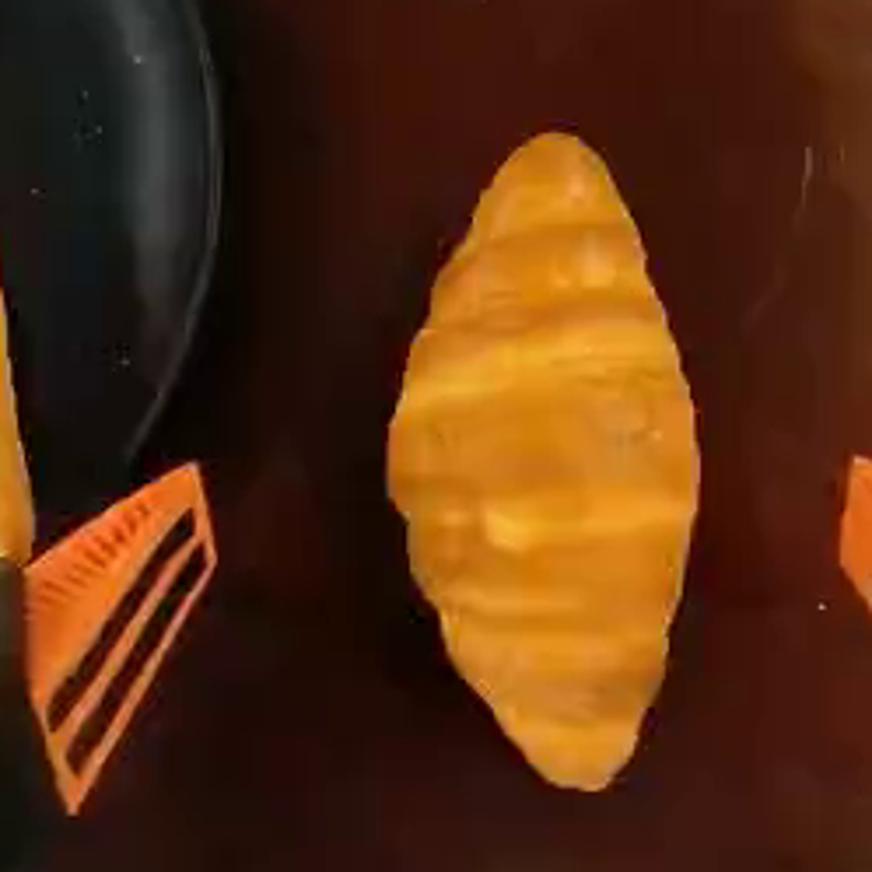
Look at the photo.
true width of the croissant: 0.067 metres
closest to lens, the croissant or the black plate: the croissant
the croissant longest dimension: 0.142 metres
